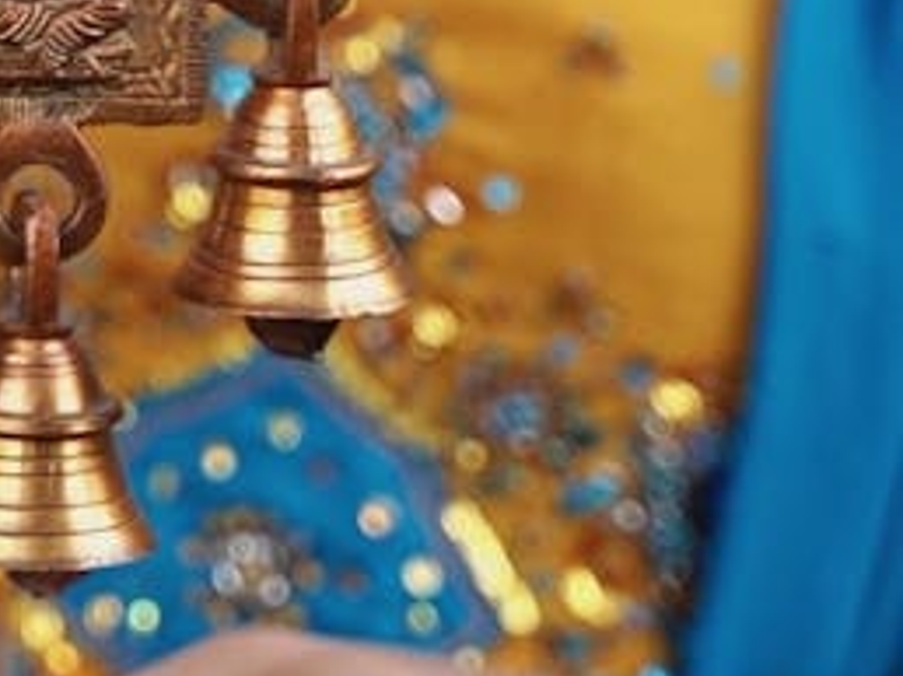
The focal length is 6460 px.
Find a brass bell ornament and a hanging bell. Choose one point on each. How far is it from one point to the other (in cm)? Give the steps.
Brass bell ornament: at (40, 50), depth ≈ 85.7 cm
Hanging bell: at (33, 429), depth ≈ 85.6 cm
Difference in the image plane ≈ 5.0 cm
Depth difference = 85.7 - 85.6 = 0.1 cm
Distance = √(difference in the image plane² + depth difference²) = √(5.0² + 0.1²) = 5.0 cm
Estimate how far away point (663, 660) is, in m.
1.016
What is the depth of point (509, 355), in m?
1.023
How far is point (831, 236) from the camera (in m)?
0.999
